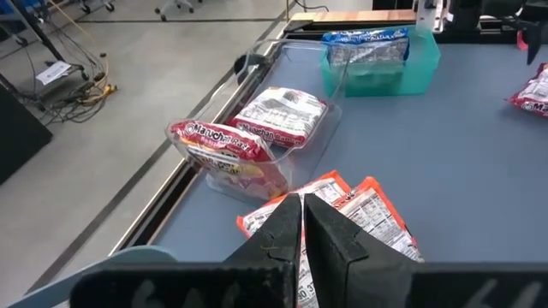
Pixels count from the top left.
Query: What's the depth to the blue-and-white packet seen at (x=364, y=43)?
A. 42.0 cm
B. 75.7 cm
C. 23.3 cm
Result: A
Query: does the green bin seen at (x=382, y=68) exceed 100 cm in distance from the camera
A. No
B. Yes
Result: A
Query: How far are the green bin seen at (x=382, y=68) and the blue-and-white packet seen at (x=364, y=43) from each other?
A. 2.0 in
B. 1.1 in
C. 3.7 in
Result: A
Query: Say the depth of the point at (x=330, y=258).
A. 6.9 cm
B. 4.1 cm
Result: A
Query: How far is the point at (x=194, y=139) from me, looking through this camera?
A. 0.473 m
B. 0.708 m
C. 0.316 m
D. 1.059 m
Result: C
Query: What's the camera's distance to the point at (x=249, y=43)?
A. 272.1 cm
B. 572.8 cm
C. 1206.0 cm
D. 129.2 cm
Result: A
